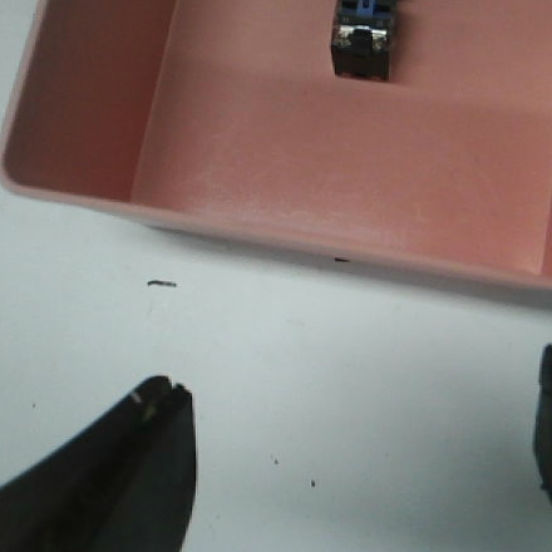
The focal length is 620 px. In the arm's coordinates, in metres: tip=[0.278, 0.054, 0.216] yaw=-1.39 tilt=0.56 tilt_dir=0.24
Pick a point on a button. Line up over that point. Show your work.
Button: pixel (365, 19)
Going straight down, the gripper lands at: (379, 390)
Offset right in the picture ≈ 0.000 m
Offset up in the picture ≈ 0.179 m
Picture right, in the arm's axes = (cos(yaw), sin(yaw)) = (cos(-1.39), sin(-1.39)) = (0.180, -0.984)
Picture up, in the arm's axes = (-sin(yaw), cos(yaw)) = (0.984, 0.180)
Move = offset right × picture right + offset up × picture up = 0.000 × (0.180, -0.984) + 0.179 × (0.984, 0.180) = (0.176, 0.032) m
New position = tip + move = (0.278, 0.054) + (0.176, 0.032) = (0.454, 0.086) m
Length of the move = √(0.176² + 0.032²) = 0.179 m
Lined up already (within 0.02 m)? 0.179 ≥ 0.02, so no
